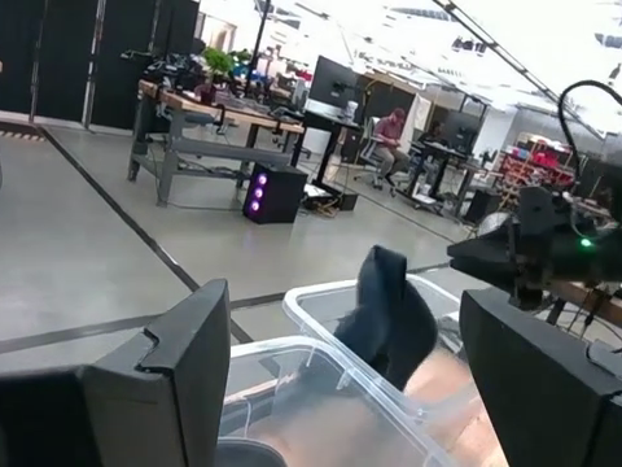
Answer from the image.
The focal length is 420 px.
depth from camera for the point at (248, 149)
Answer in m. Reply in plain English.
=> In this image, the depth of the point at (248, 149) is roughly 3.594 m.
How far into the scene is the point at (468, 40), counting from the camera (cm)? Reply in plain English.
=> The distance from the camera to the point at (468, 40) is 517.3 cm.
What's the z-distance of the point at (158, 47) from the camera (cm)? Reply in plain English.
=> In camera coordinates, the point at (158, 47) has a depth of 457.4 cm.
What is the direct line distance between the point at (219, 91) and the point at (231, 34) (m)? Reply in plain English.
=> The distance separating the point at (219, 91) and the point at (231, 34) is roughly 1.470 m.
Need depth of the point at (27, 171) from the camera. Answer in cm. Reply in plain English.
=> In this image, the depth of the point at (27, 171) is roughly 317.3 cm.
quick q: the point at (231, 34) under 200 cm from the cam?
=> no
